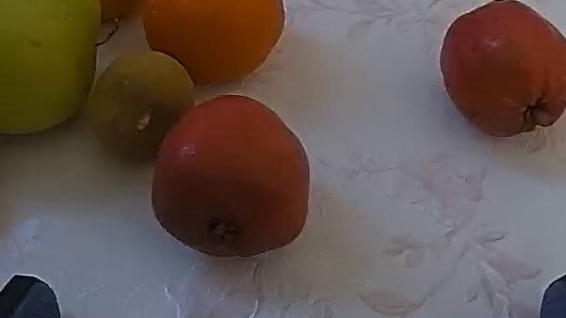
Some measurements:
- estimated width of the red fruit at [507, 67] (centimeters): 3.4
- the red fruit at [507, 67] distance from lens (centimeters): 12.5
